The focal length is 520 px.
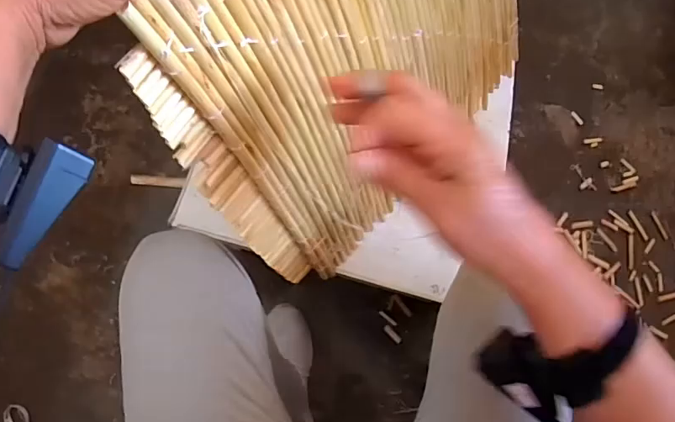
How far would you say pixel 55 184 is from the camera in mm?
219

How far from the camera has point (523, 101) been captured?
1.00 m

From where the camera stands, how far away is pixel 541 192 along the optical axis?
92.2 centimetres

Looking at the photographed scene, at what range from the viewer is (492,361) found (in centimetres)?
31.9

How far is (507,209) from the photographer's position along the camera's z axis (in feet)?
0.83

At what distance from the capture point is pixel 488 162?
253 millimetres

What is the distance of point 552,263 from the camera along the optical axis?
254mm

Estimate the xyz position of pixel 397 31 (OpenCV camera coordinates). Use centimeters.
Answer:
(6.1, -15.8, 44.2)

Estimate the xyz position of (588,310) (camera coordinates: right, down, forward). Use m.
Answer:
(0.138, 0.044, 0.250)

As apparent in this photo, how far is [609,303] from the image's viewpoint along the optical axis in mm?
254

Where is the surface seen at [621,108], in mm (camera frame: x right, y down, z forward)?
(627, -239, 980)

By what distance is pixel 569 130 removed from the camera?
3.169 ft
